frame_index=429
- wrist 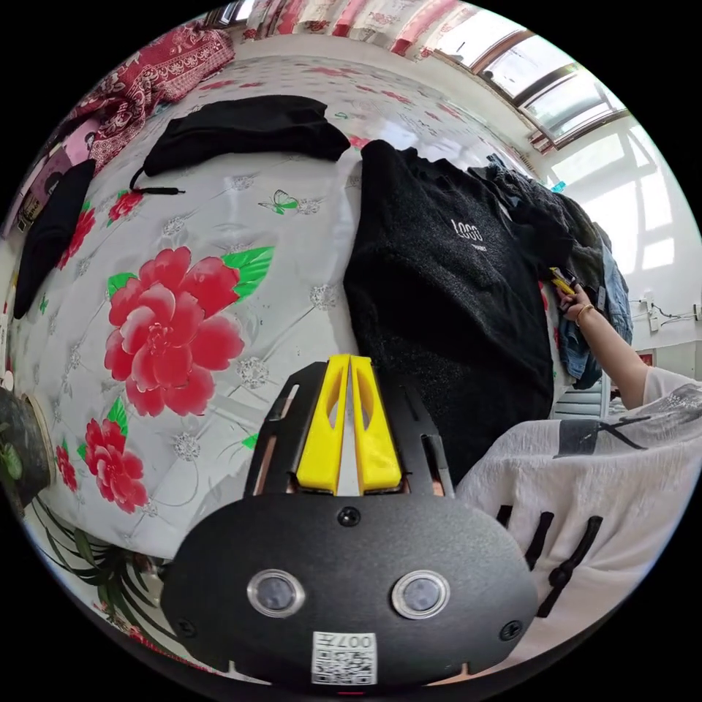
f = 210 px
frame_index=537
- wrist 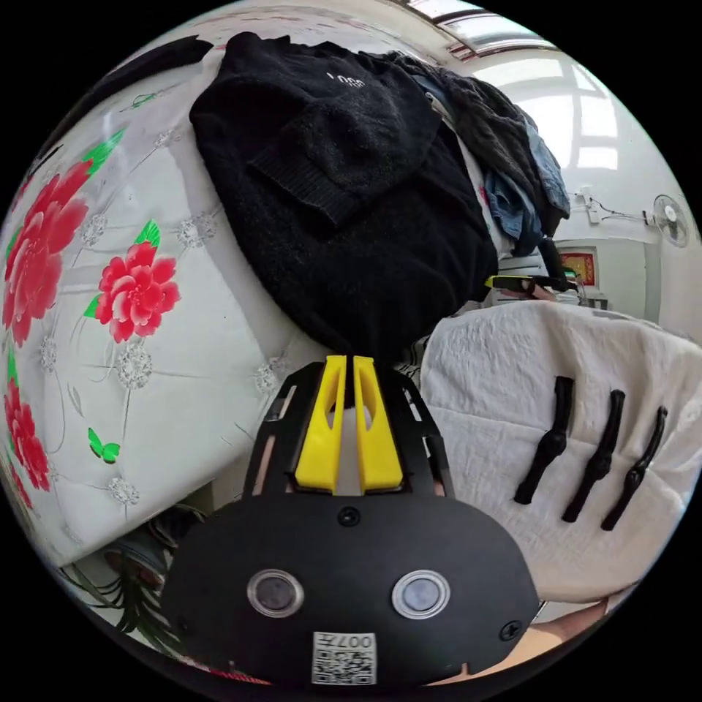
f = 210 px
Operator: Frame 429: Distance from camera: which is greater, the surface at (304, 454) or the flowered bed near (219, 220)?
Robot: flowered bed near (219, 220)
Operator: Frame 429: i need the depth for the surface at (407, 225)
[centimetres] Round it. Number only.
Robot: 25
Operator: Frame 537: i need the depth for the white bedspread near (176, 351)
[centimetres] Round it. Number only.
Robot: 12
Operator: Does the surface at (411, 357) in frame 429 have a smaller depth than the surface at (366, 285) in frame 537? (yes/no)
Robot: no
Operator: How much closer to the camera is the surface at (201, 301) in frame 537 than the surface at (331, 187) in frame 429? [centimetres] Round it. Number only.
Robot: 13
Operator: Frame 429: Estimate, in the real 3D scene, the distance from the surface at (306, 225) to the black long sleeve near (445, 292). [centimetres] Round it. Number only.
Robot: 21
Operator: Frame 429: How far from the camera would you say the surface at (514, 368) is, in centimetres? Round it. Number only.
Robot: 32
